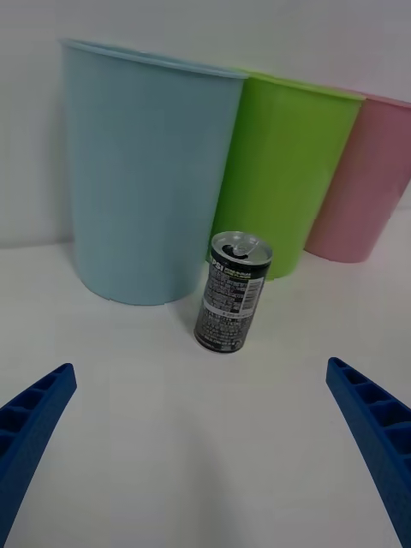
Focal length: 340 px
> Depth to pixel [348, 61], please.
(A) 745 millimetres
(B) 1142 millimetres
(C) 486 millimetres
C
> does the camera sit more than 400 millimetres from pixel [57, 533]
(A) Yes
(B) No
B
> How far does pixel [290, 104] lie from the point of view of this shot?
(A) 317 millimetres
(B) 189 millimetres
A
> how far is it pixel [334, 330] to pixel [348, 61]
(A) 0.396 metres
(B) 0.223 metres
A
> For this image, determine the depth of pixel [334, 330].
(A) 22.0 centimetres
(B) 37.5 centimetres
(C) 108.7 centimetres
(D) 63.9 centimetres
B
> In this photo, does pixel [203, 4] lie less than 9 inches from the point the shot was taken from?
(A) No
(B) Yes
A
